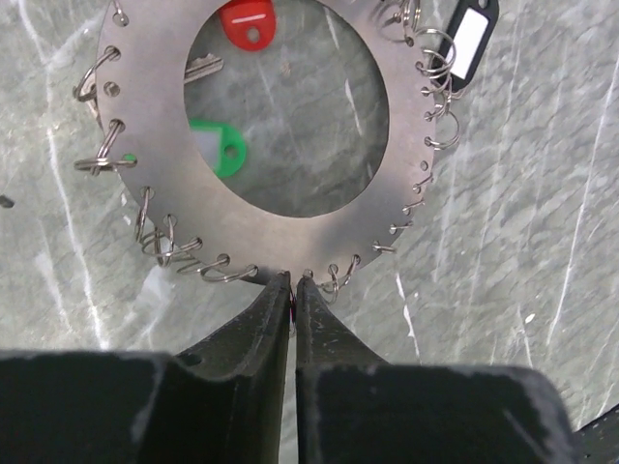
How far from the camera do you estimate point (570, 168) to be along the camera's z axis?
0.25 metres

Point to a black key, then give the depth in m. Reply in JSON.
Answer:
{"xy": [470, 33], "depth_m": 0.199}

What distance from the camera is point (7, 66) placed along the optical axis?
0.15m

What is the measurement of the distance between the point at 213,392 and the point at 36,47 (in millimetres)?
159

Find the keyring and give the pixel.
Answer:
[156, 145]

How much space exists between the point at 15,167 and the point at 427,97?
0.17 m

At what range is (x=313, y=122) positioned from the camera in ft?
0.62

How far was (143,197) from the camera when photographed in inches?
6.54

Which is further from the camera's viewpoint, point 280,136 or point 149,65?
point 280,136

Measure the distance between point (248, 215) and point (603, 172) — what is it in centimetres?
22.9

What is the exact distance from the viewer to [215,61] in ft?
0.54

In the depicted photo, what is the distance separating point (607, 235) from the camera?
0.916 ft

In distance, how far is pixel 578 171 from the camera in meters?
0.25

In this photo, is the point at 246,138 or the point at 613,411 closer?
the point at 246,138

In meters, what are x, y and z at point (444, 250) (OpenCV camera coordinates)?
(0.076, 0.011, 0.235)

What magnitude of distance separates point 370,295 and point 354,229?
0.04 metres

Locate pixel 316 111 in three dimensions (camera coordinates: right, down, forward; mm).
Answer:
(3, -54, 188)

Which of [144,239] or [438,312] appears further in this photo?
[438,312]

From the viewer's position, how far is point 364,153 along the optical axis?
7.91 inches
